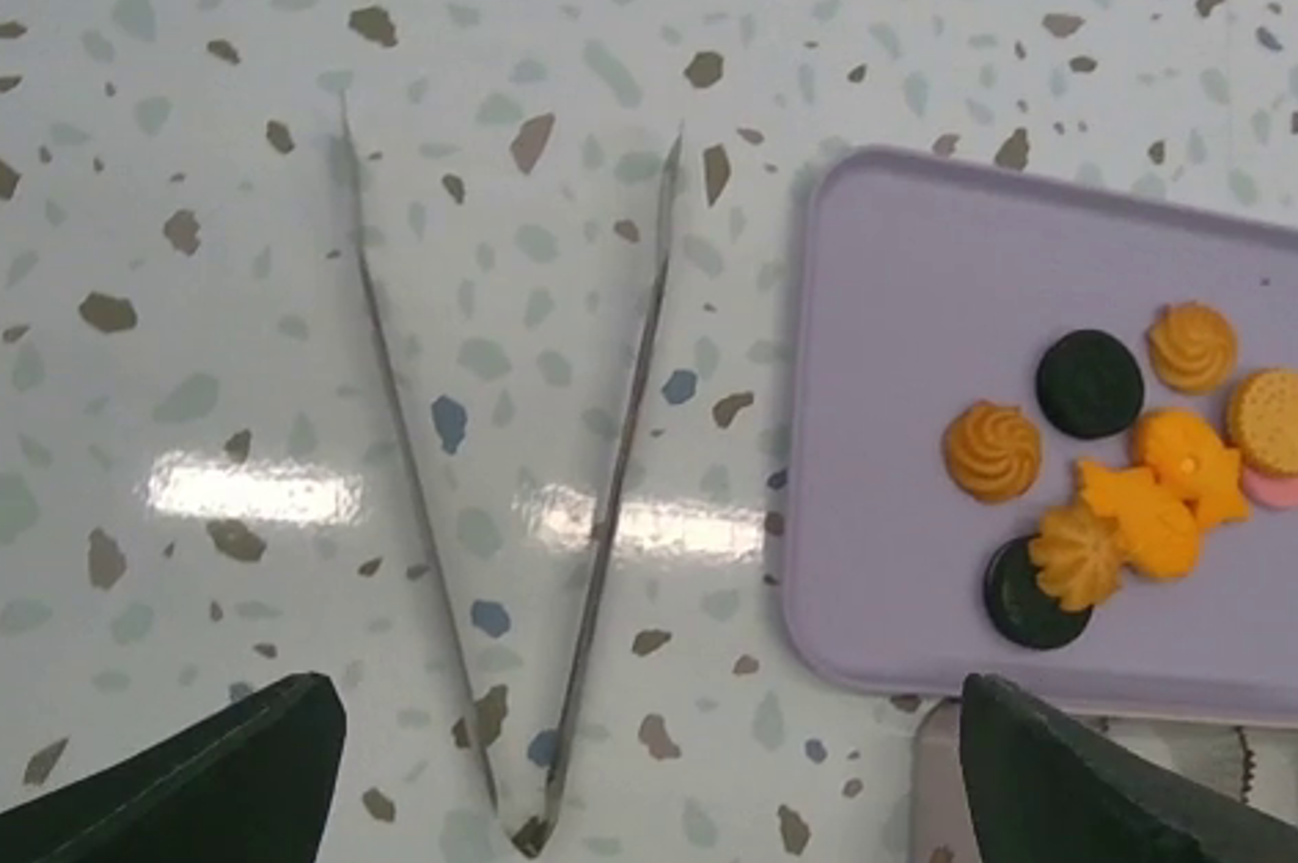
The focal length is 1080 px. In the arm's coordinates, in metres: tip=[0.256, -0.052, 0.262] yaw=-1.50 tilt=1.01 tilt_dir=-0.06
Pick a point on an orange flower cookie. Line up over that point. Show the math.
Orange flower cookie: pixel (991, 443)
Where the gripper would land: (528, 683)
Gap right in the picture ≈ 0.179 m
Gap up in the picture ≈ 0.096 m
Picture right, in the arm's axes = (cos(yaw), sin(yaw)) = (cos(-1.50), sin(-1.50)) = (0.071, -0.997)
Picture up, in the arm's axes = (-sin(yaw), cos(yaw)) = (0.997, 0.071)
Move = gap right * picture right + gap up * picture up = 0.179 * (0.071, -0.997) + 0.096 * (0.997, 0.071) = (0.108, -0.172) m
Goal = tip + move = (0.256, -0.052) + (0.108, -0.172) = (0.364, -0.224) m
Length of the move = sqrt(0.108^2 + (-0.172)^2) = 0.203 m
Lined up already (within 0.02 m)? 0.203 >= 0.02, so no
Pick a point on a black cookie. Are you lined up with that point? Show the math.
Black cookie: pixel (1087, 375)
Where the gripper would land: (528, 683)
Gap right in the picture ≈ 0.225 m
Gap up in the picture ≈ 0.127 m
Picture right, in the arm's axes = (cos(yaw), sin(yaw)) = (cos(-1.50), sin(-1.50)) = (0.071, -0.997)
Picture up, in the arm's axes = (-sin(yaw), cos(yaw)) = (0.997, 0.071)
Move = gap right * picture right + gap up * picture up = 0.225 * (0.071, -0.997) + 0.127 * (0.997, 0.071) = (0.143, -0.215) m
Goal = tip + move = (0.256, -0.052) + (0.143, -0.215) = (0.399, -0.267) m
Length of the move = sqrt(0.143^2 + (-0.215)^2) = 0.258 m
Lined up (within 0.02 m)? 0.258 >= 0.02, so no
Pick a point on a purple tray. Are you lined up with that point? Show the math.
Purple tray: pixel (947, 270)
Where the gripper would land: (528, 683)
Gap right in the picture ≈ 0.169 m
Gap up in the picture ≈ 0.172 m
Picture right, in the arm's axes = (cos(yaw), sin(yaw)) = (cos(-1.50), sin(-1.50)) = (0.071, -0.997)
Picture up, in the arm's axes = (-sin(yaw), cos(yaw)) = (0.997, 0.071)
Move = gap right * picture right + gap up * picture up = 0.169 * (0.071, -0.997) + 0.172 * (0.997, 0.071) = (0.183, -0.156) m
Goal = tip + move = (0.256, -0.052) + (0.183, -0.156) = (0.439, -0.208) m
Length of the move = sqrt(0.183^2 + (-0.156)^2) = 0.240 m
Lined up (within 0.02 m)? 0.240 >= 0.02, so no
